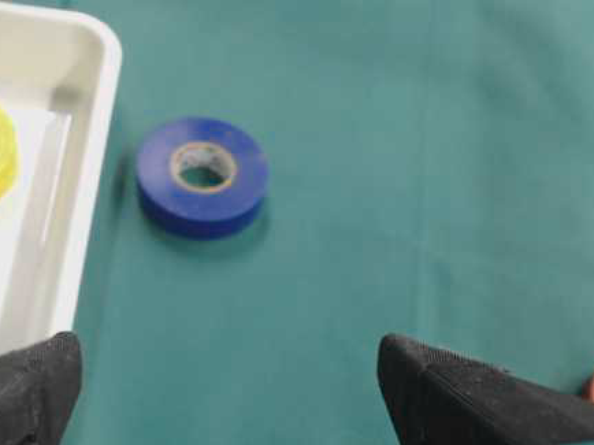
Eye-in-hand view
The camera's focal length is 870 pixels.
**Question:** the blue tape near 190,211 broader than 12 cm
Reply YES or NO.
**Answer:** NO.

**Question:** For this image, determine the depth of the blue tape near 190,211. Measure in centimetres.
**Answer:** Depth: 47.5 cm.

